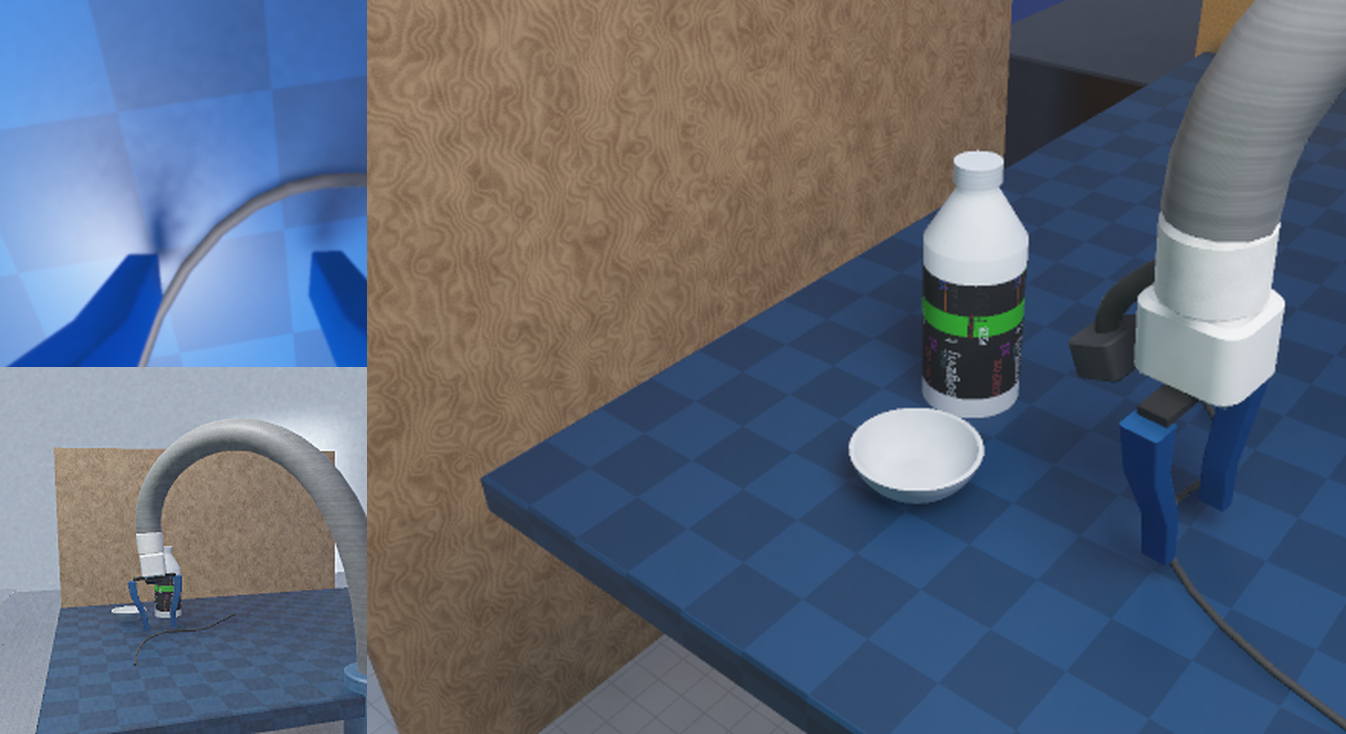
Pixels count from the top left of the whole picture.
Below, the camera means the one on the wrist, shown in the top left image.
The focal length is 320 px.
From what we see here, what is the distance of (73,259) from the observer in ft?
0.372

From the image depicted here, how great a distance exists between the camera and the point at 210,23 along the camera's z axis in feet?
0.302

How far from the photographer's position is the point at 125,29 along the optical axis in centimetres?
9.4

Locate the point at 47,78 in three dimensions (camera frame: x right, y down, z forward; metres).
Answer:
(-0.036, -0.028, 0.099)

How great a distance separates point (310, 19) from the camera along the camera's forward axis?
0.090m

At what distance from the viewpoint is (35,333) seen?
122 mm

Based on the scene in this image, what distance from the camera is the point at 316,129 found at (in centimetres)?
9.7

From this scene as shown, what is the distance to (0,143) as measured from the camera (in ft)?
0.344

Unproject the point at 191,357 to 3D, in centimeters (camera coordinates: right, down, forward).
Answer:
(0.4, 7.0, 12.2)

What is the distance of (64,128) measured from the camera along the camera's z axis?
102mm

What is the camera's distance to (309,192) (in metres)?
0.102

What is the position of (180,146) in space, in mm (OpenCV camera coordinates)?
(0, -11, 101)
